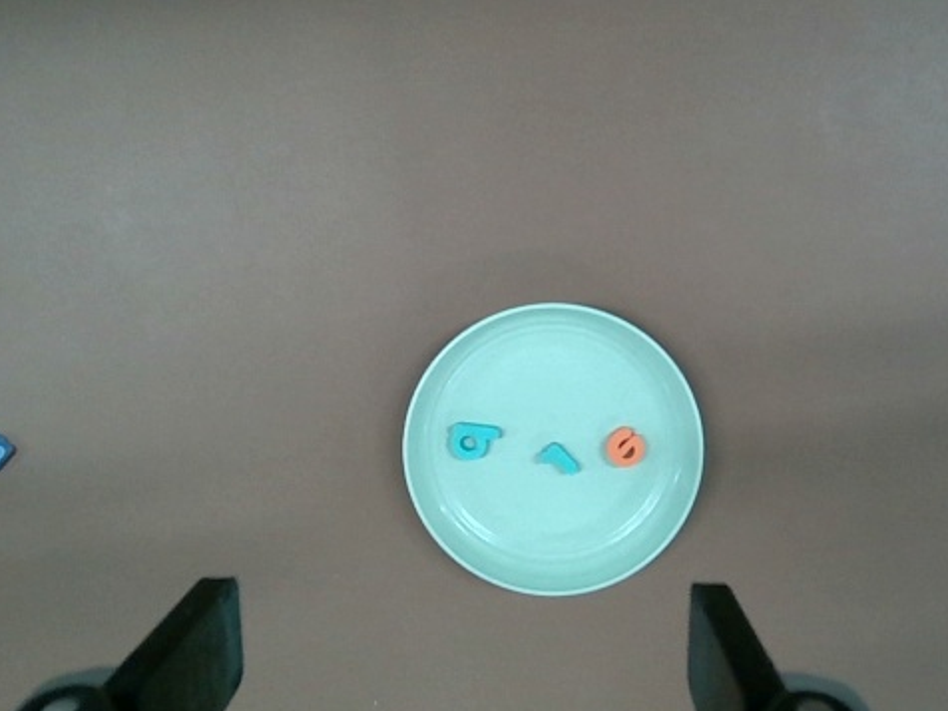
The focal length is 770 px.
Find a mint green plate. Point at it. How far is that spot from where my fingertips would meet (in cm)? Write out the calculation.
Where the fingertips would meet: at (472, 600), depth ≈ 16.4 cm
Mint green plate: at (564, 375), depth ≈ 52.8 cm
Ahead = object depth - fingertip depth = 52.8 - 16.4 = 36.4 cm
Right of the fingertips ≈ 3.9 cm
Down from the fingertips ≈ -2.2 cm
Total distance = √(ahead² + right² + down²) = √(36.4² + 3.9² + (-2.2)²) = 36.7 cm
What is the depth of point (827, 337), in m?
0.53
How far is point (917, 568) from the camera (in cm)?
53.7
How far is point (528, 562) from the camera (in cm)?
53.6
